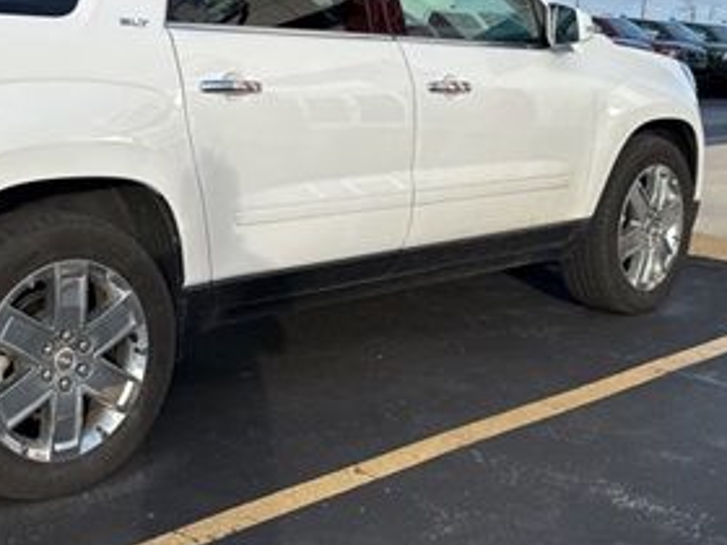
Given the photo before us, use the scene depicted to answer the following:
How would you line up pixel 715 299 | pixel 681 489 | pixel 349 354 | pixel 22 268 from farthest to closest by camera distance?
pixel 715 299
pixel 349 354
pixel 681 489
pixel 22 268

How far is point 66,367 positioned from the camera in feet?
11.9

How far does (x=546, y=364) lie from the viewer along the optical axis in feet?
17.6

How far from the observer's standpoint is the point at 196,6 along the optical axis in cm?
388

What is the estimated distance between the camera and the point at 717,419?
15.8 feet

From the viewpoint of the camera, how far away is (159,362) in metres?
3.83

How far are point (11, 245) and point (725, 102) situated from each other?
26.4 metres

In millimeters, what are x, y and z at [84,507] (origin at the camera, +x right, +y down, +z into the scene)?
(-845, 714, 3656)

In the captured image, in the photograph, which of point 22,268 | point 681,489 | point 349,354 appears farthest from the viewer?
point 349,354

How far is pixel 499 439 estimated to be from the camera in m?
4.43

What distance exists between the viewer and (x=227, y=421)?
4.43 meters

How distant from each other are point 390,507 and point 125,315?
1.00 m

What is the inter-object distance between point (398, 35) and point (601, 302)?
209cm

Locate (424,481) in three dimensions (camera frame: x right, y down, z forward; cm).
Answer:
(19, 67, 403)

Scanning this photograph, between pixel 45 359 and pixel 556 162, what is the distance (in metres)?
2.74

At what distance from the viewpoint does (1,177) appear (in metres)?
3.29

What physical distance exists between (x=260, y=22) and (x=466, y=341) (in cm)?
210

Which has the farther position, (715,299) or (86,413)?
(715,299)

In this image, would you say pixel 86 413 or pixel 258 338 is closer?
pixel 86 413

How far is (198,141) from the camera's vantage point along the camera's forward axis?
3834 millimetres

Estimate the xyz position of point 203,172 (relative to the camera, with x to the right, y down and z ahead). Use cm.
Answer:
(-51, -32, 387)

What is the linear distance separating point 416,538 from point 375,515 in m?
0.18

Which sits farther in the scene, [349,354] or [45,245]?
[349,354]
